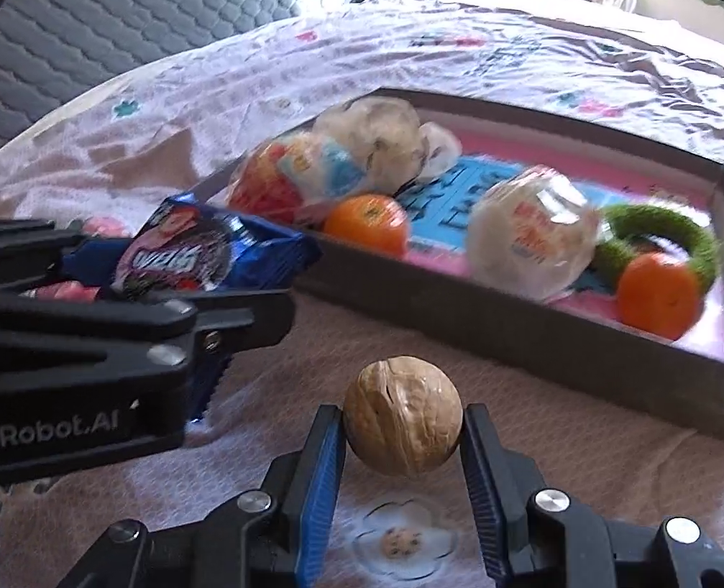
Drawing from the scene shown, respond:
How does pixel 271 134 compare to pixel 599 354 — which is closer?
pixel 599 354

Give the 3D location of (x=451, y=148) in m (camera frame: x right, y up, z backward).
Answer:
(0.052, 0.087, -0.249)

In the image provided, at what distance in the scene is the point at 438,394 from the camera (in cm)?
10.7

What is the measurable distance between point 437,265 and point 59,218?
0.926 ft

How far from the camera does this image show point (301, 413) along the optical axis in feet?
0.536

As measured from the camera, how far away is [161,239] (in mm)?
140

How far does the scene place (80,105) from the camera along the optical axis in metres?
0.523

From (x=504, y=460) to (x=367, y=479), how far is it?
0.075 metres

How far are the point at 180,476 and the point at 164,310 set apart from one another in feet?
0.285

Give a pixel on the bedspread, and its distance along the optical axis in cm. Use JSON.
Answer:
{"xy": [673, 466], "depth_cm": 12.3}

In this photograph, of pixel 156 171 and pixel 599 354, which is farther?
pixel 156 171

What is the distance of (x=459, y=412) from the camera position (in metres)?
0.110

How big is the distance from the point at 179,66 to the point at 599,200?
0.619 metres

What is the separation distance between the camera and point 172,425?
74 mm

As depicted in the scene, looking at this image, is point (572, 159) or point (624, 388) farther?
point (572, 159)

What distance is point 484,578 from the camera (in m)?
0.112

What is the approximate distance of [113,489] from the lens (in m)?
0.139

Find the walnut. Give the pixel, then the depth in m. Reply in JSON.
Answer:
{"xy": [402, 415], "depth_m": 0.102}

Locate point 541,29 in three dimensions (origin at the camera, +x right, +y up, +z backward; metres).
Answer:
(0.313, 0.487, -0.652)
